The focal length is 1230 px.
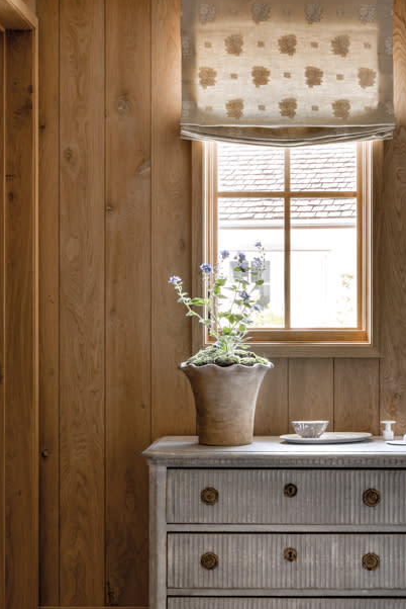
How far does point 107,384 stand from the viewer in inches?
176

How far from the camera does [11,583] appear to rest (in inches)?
171

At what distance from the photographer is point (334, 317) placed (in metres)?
4.46

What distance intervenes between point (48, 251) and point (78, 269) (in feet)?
0.40

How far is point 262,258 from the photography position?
439 centimetres

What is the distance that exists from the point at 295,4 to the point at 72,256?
119cm

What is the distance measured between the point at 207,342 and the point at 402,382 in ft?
2.34

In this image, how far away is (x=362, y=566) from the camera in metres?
3.90

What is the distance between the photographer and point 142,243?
14.7 feet

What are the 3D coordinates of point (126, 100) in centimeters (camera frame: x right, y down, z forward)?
(-27, -72, 447)

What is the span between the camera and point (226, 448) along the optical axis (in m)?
4.05

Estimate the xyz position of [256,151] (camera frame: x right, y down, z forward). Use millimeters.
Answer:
(194, -552, 4487)

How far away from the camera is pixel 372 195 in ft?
14.4

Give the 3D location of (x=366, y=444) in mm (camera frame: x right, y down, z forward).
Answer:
(553, 475, 4146)

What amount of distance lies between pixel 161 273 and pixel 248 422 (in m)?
0.68

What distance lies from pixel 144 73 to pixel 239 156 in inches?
17.5

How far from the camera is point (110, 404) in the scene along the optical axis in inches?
175

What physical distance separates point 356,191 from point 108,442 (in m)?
1.27
